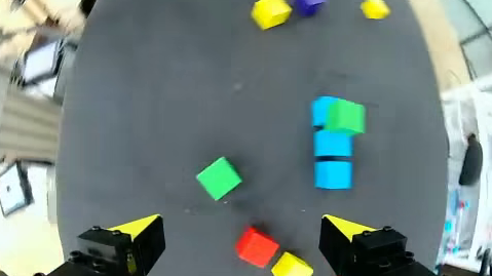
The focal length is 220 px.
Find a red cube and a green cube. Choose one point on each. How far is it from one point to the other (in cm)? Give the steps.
Red cube: at (256, 247), depth ≈ 19.5 cm
Green cube: at (219, 178), depth ≈ 19.6 cm
Difference in the image plane ≈ 7.9 cm
Depth difference = 19.6 - 19.5 = 0.1 cm
Distance = √(difference in the image plane² + depth difference²) = √(7.9² + 0.1²) = 7.9 cm
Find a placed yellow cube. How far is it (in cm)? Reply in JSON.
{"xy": [374, 8], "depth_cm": 29.1}
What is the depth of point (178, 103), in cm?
22.6
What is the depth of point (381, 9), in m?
0.284
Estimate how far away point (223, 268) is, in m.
0.215
